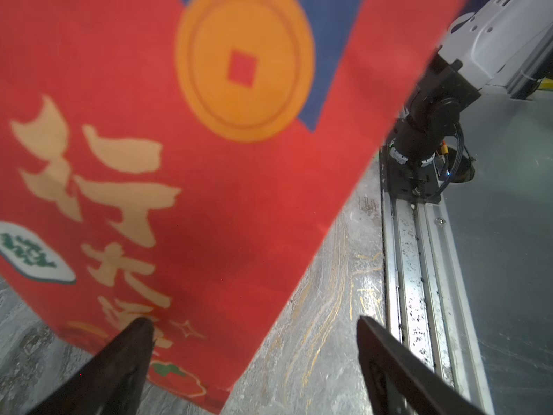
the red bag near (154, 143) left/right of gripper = left
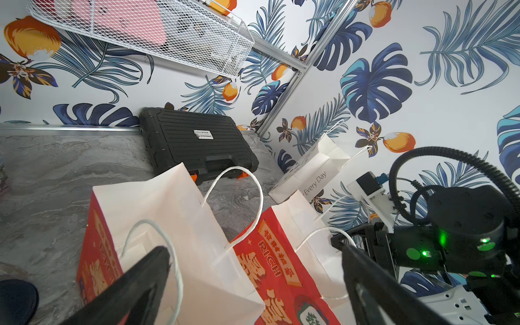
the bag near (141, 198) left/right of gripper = left
